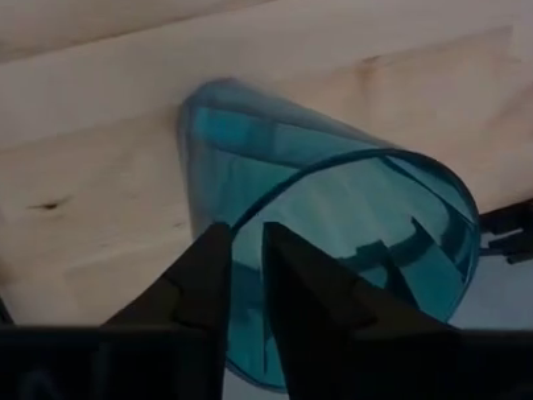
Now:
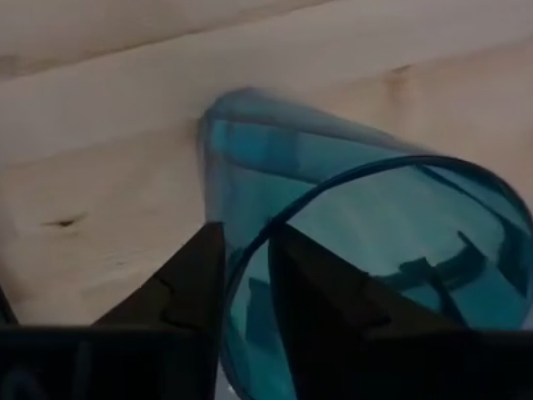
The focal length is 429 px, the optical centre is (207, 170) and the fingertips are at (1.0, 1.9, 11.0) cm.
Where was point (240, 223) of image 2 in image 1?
[221, 204]
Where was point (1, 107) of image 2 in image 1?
out of view
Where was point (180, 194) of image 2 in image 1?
[161, 177]
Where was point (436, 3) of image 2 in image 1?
out of view
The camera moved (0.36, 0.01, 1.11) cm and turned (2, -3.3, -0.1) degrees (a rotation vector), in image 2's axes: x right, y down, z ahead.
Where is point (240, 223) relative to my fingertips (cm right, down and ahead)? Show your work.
In image 1: (221, 204)
Lens distortion: small
Without the rotation = (221, 204) rotated by (-2, 3.3, 0.1) degrees = (246, 219)
Disparity in x = 246 - 240 = 6 px, too small to triangulate
Depth by eye ~ 10.6 cm
Right of the camera = (x - centre x) * depth / focal length = (240 - 207) * 10.6 / 429 = 0.8 cm
Down from the camera = (y - centre y) * depth / focal length = (223 - 170) * 10.6 / 429 = 1.3 cm
Offset = (right, down, depth) - fingertips = (0.8, 1.3, 10.6) - (1.0, 1.9, 11.0) = (-0.2, -0.6, -0.4) cm
Between the fingers? yes
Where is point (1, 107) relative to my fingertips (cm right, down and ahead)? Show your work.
In image 1: out of view, so can't triangulate
Depth by eye ~ 23.4 cm
Right of the camera = (x - centre x) * depth / focal length = (1 - 207) * 23.4 / 429 = -11.2 cm
Down from the camera = (y - centre y) * depth / focal length = (107 - 170) * 23.4 / 429 = -3.4 cm
Offset = (right, down, depth) - fingertips = (-11.2, -3.4, 23.4) - (1.0, 1.9, 11.0) = (-12.2, -5.3, 12.4) cm
Between the fingers? no
